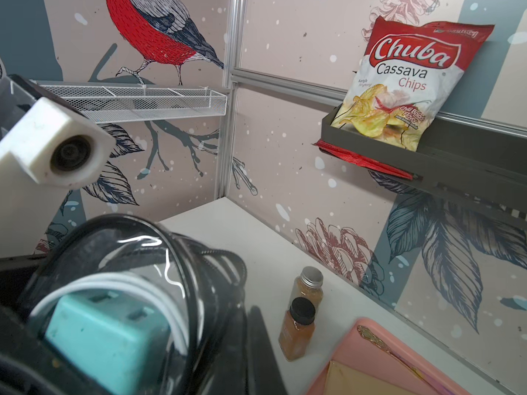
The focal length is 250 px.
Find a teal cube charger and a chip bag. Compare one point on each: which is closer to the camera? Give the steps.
Teal cube charger: pixel (109, 332), depth ≈ 8.3 cm
Chip bag: pixel (416, 61), depth ≈ 42.0 cm
Depths: 8.3 < 42.0
Closer to the camera: teal cube charger
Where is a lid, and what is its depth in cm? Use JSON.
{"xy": [301, 307], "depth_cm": 43.6}
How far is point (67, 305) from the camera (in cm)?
8.8
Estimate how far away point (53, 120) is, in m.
0.10
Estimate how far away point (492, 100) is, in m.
0.43
